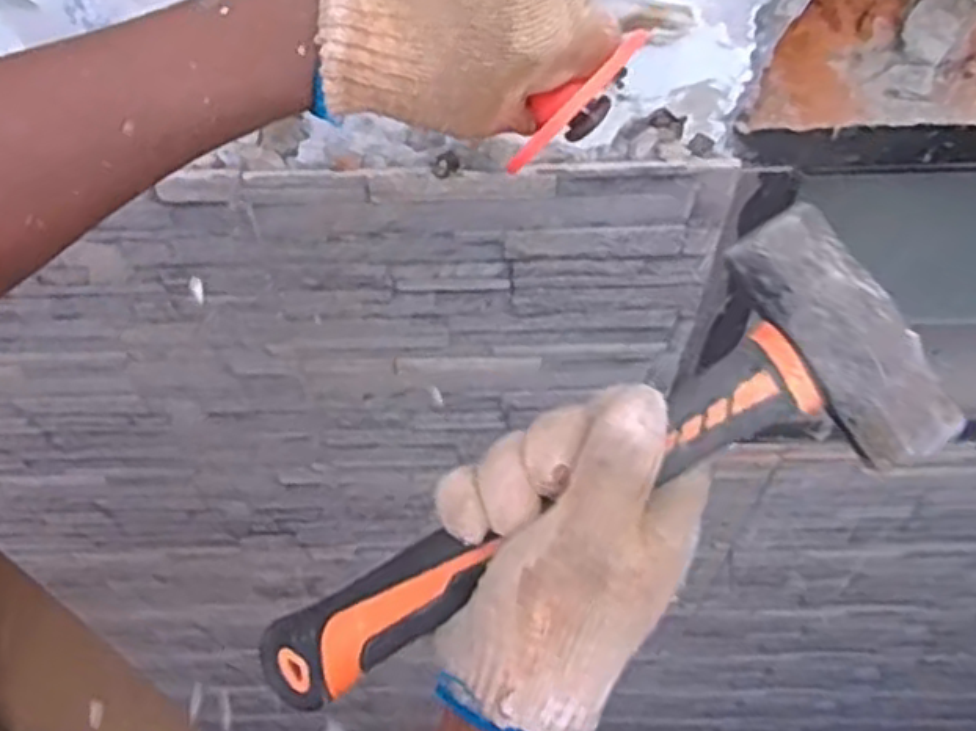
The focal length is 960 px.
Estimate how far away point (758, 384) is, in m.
0.365
